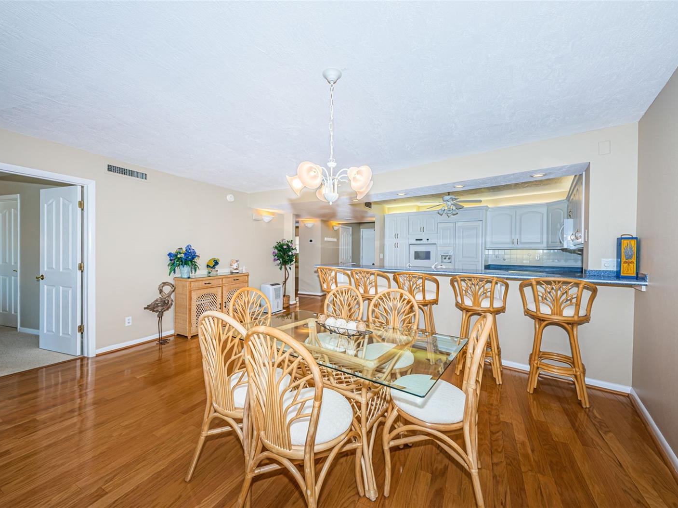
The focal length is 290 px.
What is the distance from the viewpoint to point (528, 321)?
3021mm

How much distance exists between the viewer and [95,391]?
102 inches

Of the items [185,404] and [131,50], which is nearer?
[131,50]

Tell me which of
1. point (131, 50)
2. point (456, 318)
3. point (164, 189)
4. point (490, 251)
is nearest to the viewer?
point (131, 50)

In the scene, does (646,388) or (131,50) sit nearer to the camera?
(131,50)

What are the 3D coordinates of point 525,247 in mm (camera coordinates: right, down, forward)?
(3478, -123, 5352)

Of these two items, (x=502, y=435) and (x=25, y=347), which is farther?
(x=25, y=347)

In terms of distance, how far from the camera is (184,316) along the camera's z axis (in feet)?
13.5

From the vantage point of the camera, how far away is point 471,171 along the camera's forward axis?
324 centimetres

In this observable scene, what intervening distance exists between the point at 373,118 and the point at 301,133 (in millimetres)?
695

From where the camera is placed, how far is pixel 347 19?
1.35 meters

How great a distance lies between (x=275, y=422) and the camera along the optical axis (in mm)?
1211

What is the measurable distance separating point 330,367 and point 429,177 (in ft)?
9.30

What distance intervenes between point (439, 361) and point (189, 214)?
4.20 metres

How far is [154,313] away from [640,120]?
5704mm

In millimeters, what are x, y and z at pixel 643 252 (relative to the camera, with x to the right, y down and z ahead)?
(2488, -11, 2344)

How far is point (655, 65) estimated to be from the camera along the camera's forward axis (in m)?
1.70

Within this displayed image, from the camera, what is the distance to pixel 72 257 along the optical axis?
337 centimetres

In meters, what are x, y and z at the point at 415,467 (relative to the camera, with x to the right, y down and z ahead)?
(0.45, 1.26, 1.70)

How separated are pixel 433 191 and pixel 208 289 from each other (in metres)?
3.51

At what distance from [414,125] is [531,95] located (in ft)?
2.74

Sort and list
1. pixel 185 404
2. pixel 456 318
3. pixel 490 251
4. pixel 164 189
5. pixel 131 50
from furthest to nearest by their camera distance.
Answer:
pixel 490 251, pixel 164 189, pixel 456 318, pixel 185 404, pixel 131 50

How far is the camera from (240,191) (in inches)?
206
